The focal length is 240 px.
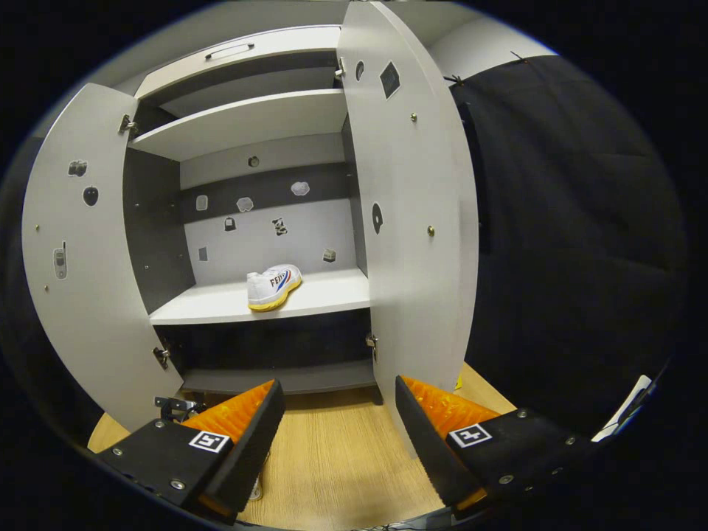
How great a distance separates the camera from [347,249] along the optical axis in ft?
2.264

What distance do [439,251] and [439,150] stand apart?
75 millimetres

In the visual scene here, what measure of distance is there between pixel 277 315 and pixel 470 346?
3.146 feet

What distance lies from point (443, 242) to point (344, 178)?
567mm

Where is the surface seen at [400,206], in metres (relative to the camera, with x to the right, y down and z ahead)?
(0.043, -0.061, 0.206)

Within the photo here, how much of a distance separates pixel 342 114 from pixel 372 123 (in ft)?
1.096

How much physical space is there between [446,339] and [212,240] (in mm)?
678

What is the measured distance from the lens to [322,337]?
2.152 ft

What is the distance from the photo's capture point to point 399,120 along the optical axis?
16.0cm

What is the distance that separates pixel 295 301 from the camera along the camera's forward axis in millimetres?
438

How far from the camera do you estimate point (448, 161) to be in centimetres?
11.8

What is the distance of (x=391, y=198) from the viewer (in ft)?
0.741

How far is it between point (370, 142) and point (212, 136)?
0.453 metres

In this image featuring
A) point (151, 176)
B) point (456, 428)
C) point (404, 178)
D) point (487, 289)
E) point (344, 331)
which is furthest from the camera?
point (487, 289)

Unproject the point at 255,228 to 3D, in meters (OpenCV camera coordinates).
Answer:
(-0.281, -0.124, 0.626)

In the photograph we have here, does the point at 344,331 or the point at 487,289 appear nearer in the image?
the point at 344,331

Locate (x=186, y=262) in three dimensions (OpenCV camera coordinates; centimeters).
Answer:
(-49.7, -1.5, 57.4)

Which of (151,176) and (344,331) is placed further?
(344,331)

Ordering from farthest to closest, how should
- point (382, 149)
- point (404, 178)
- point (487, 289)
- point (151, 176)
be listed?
1. point (487, 289)
2. point (151, 176)
3. point (382, 149)
4. point (404, 178)

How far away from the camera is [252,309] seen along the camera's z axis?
0.383m

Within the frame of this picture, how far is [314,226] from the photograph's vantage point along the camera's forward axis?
0.657 m

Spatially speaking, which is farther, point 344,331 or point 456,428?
point 344,331

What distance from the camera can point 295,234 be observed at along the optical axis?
653mm
